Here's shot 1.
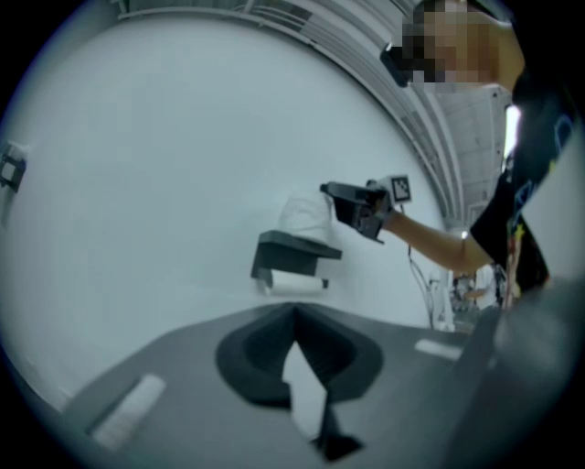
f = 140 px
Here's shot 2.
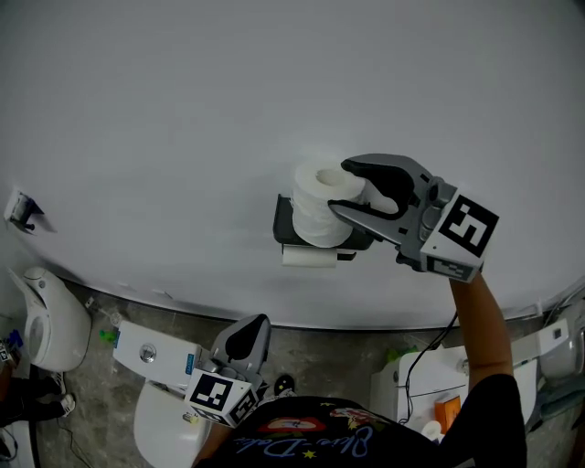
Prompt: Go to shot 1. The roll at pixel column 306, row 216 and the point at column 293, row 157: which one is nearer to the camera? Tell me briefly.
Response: It's the roll at pixel column 306, row 216.

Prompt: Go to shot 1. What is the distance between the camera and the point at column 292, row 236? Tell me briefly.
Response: It's roughly 23.5 cm from the lens.

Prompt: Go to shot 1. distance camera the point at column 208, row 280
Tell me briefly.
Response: Maybe 24.2 cm.

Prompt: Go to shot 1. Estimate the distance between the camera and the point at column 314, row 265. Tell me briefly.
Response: Roughly 36.3 cm from the viewpoint.

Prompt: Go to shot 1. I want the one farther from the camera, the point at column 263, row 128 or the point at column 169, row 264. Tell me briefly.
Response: The point at column 263, row 128 lies farther out.

